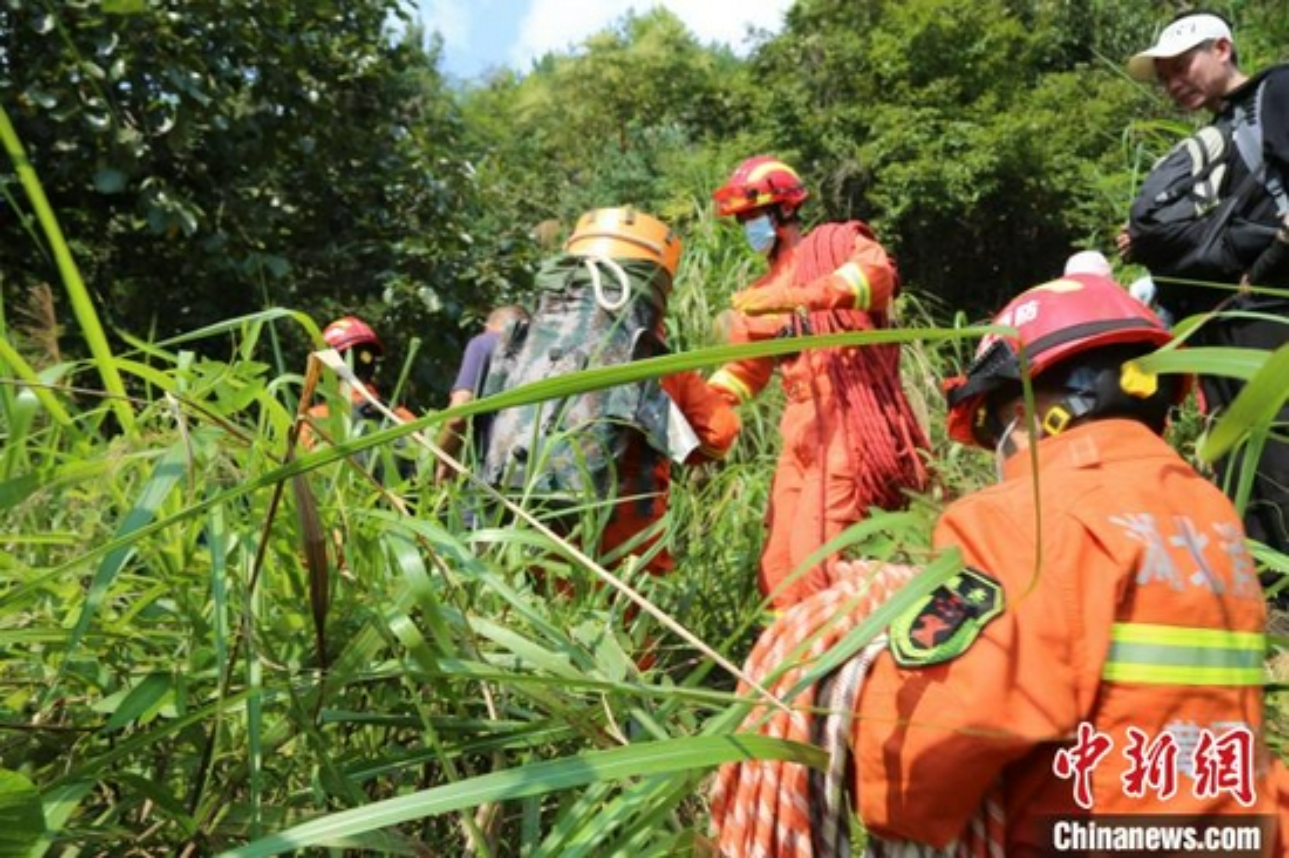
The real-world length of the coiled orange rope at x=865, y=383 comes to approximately 76 cm.
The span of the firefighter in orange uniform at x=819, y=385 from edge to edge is 48 cm.
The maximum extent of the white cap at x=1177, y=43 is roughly 26 cm.
